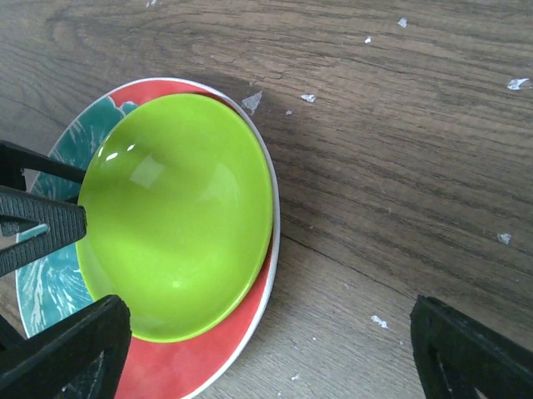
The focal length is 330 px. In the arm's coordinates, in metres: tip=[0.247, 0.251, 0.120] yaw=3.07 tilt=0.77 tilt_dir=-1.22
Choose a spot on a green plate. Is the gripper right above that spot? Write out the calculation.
Green plate: pixel (176, 191)
Going straight down, the gripper lands at: (336, 298)
Error right in the picture ≈ -0.102 m
Error up in the picture ≈ 0.070 m
Picture right, in the arm's axes = (cos(yaw), sin(yaw)) = (cos(3.07), sin(3.07)) = (-0.997, 0.072)
Picture up, in the arm's axes = (-sin(yaw), cos(yaw)) = (-0.072, -0.997)
Move = error right × picture right + error up × picture up = -0.102 × (-0.997, 0.072) + 0.070 × (-0.072, -0.997) = (0.097, -0.077) m
Target = tip + move = (0.247, 0.251) + (0.097, -0.077) = (0.344, 0.174) m
Distance to move = √(0.097² + (-0.077)²) = 0.124 m
Lined up (within 0.02 m)? 0.124 ≥ 0.02, so no
